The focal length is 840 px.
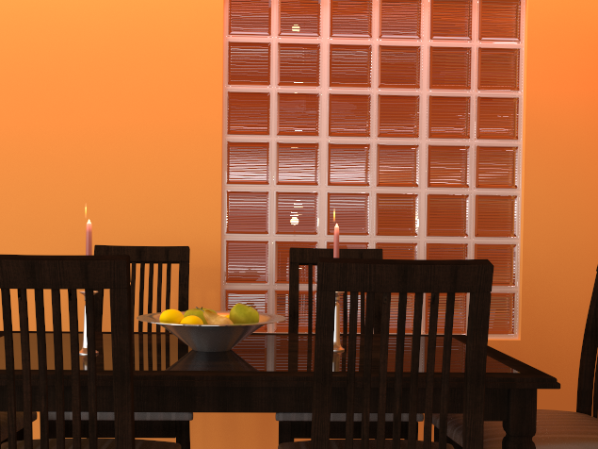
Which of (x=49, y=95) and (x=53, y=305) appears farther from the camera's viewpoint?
(x=49, y=95)

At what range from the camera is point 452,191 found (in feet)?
9.95

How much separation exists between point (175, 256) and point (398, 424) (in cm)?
124

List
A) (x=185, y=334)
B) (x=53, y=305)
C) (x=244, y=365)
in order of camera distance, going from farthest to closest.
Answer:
(x=185, y=334), (x=244, y=365), (x=53, y=305)

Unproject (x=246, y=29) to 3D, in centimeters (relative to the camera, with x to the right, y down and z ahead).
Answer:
(-19, -69, 300)

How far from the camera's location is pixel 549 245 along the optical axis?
302 cm

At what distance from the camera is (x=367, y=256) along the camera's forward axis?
2498mm

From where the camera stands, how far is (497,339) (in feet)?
9.92

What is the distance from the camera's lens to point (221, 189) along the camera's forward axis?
297 centimetres

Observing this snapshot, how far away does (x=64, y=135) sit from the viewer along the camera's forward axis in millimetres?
2943

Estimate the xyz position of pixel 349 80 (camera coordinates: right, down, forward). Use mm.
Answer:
(182, -512, 3012)

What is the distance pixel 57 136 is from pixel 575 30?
188cm

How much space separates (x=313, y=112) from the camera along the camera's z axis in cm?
301

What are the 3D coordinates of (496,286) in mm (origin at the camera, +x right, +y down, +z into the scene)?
(716, 224, 3023)

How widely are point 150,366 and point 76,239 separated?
143 cm

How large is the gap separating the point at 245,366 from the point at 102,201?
1478 mm

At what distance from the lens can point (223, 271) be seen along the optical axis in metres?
2.98

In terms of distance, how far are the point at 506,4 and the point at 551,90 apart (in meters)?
0.35

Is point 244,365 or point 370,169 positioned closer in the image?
point 244,365

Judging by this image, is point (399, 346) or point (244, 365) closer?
point (399, 346)

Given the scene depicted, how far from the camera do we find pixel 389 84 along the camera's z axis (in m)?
3.02

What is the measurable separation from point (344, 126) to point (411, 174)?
0.97 feet

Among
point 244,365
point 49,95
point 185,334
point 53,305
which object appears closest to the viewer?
point 53,305
